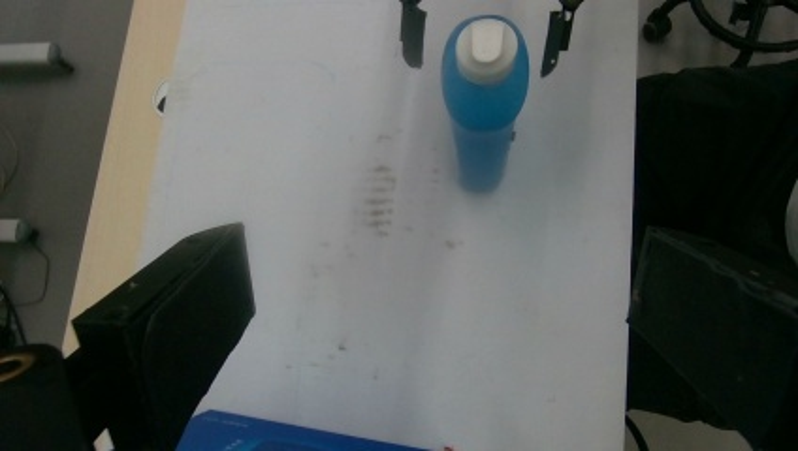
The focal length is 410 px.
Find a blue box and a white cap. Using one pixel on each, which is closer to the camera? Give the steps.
Blue box: at (221, 431), depth: about 35.9 cm
White cap: at (486, 51), depth: about 21.0 cm
Compare the depths: 21.0 < 35.9
Closer: white cap
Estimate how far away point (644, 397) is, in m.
0.460
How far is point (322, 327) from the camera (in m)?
0.402
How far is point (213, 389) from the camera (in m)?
0.409
